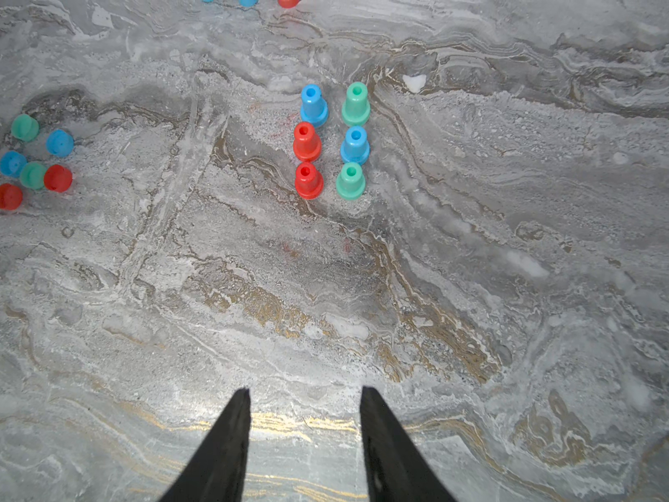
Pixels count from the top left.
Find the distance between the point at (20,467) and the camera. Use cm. 23.6 centimetres
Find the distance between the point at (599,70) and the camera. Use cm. 26.8 centimetres
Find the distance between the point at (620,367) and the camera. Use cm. 23.8 centimetres
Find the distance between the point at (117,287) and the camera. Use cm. 25.5 centimetres
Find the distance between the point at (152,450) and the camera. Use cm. 23.7 centimetres
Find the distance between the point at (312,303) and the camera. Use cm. 24.9 centimetres
